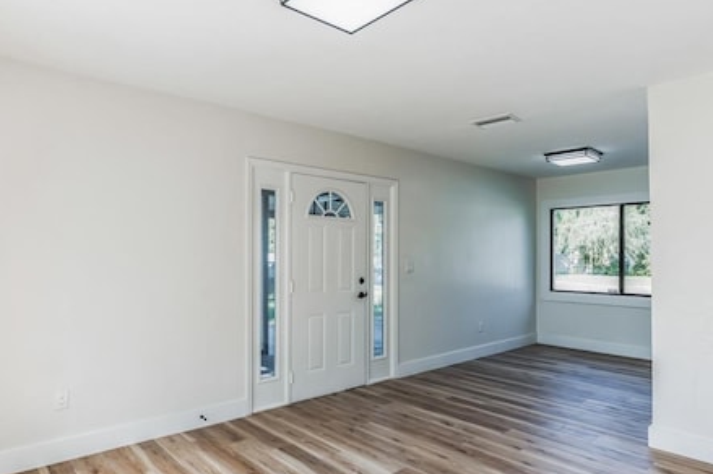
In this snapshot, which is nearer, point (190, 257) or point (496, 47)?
point (496, 47)

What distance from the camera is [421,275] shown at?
5.59 metres

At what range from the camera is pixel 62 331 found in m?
2.98

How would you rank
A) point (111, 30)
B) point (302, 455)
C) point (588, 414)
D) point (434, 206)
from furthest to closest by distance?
point (434, 206)
point (588, 414)
point (302, 455)
point (111, 30)

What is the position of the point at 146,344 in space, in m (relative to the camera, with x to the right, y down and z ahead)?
(-1.54, 0.79, 3.37)

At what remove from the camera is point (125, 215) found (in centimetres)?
327

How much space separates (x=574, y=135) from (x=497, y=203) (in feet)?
6.59

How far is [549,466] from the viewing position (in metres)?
3.12

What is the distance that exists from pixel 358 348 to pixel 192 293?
1931mm

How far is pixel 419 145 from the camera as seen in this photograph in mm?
5295

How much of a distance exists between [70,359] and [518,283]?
591 centimetres

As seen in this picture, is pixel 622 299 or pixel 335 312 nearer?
pixel 335 312

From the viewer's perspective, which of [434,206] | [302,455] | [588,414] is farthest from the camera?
[434,206]

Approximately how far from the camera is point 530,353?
263 inches

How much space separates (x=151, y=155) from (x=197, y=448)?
2135mm

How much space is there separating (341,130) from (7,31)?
2.80 meters

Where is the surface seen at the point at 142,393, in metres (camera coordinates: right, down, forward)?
(-1.56, 1.14, 3.34)

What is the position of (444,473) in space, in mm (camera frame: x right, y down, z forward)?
(533, 1465, 2985)

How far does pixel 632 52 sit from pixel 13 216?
153 inches

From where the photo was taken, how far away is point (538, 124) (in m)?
4.42

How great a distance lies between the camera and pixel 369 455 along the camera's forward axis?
3.22 metres

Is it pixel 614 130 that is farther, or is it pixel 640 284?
pixel 640 284

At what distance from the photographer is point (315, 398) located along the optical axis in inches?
174
